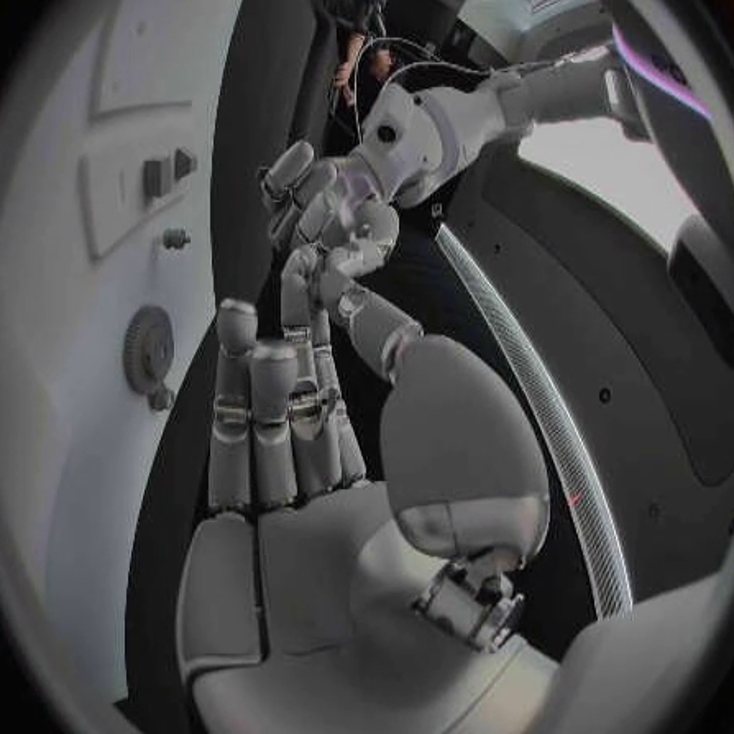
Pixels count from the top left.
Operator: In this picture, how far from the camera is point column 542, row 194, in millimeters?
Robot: approx. 1193 millimetres
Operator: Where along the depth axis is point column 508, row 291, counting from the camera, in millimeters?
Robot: approx. 1616 millimetres
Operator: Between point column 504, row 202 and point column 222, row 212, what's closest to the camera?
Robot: point column 222, row 212
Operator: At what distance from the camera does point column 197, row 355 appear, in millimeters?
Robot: approx. 256 millimetres
